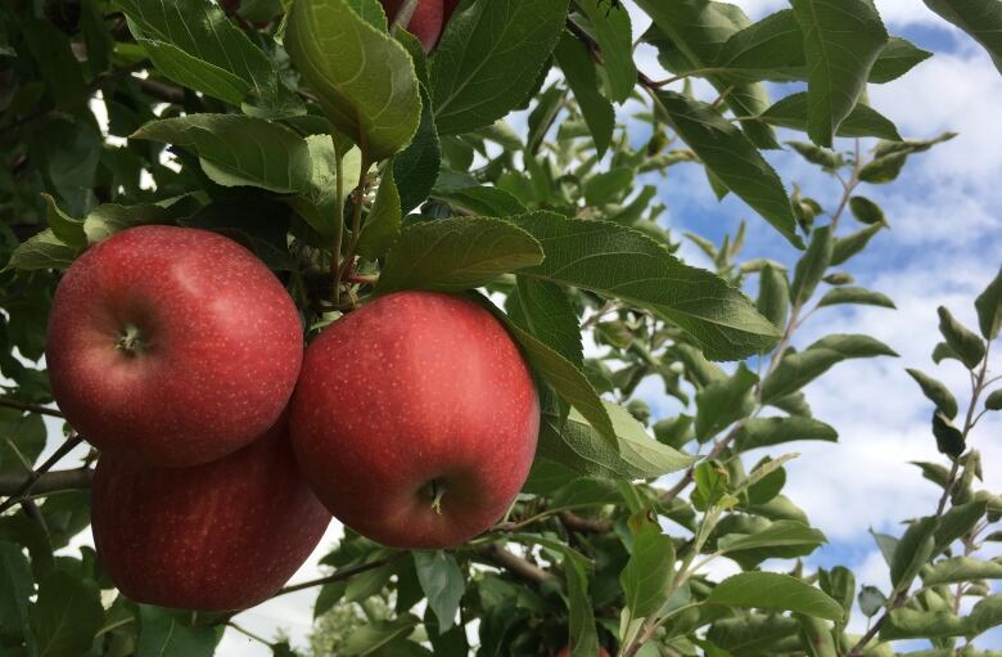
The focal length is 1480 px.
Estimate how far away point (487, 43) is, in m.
0.482
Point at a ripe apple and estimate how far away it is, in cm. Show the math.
Position in the image: (416, 421)
Edges: (406, 292), (424, 547)
Apparent size = sqrt((424 - 406)^2 + (547 - 292)^2) = 256 px
Physical size: about 7.7 cm
Depth = focal length * physical size / apparent size = 1480 * 7.7 / 256 = 44.5 cm
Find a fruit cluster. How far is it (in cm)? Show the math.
Position in the image: (274, 415)
Edges: (54, 388), (532, 450)
Apparent size = sqrt((532 - 54)^2 + (450 - 388)^2) = 482 px
Physical size: about 14.5 cm
Depth = focal length * physical size / apparent size = 1480 * 14.5 / 482 = 44.5 cm
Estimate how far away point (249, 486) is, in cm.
46.8
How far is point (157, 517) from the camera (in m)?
0.471
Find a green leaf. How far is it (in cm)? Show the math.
Position in the image: (648, 282)
Edges: (514, 217), (773, 341)
Apparent size = sqrt((773 - 514)^2 + (341 - 217)^2) = 287 px
Physical size: about 9.1 cm
Depth = focal length * physical size / apparent size = 1480 * 9.1 / 287 = 46.9 cm
